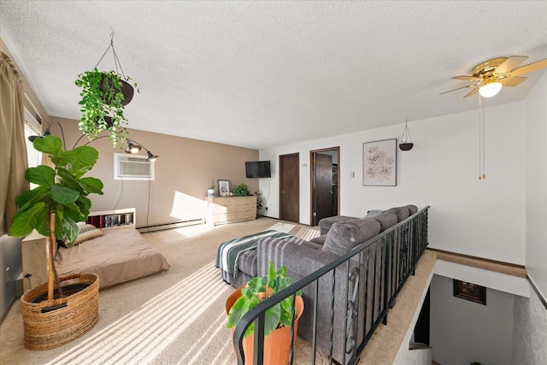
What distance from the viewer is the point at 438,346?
3.50 m

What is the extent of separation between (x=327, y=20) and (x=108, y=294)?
10.5ft

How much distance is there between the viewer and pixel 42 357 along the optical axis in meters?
1.34

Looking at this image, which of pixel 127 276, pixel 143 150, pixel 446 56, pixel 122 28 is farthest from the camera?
pixel 143 150

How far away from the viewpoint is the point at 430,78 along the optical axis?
81.5 inches

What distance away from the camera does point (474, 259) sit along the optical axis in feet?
9.56

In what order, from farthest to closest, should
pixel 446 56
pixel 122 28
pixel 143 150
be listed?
pixel 143 150, pixel 446 56, pixel 122 28

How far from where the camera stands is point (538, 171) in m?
2.14

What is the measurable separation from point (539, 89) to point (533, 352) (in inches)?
113

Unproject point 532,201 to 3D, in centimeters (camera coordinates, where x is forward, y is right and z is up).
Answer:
(230, 305, -22)

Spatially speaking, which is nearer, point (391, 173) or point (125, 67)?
point (125, 67)

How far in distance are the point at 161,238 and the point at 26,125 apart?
8.54 ft

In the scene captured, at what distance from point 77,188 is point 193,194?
3.78 metres

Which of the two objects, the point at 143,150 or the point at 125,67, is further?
the point at 143,150

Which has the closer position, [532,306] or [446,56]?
[446,56]

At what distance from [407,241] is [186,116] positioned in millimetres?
3661

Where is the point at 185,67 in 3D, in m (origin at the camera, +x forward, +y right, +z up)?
(1.88, -0.84, 1.11)

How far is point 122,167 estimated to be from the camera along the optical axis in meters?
4.16

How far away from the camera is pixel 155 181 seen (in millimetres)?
4582

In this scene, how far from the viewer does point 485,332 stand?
3.06 meters

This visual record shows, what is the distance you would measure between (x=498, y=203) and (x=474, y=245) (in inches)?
27.7

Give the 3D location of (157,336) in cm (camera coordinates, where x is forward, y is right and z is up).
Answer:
(152, -90, -120)

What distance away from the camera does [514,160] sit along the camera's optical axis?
2639mm
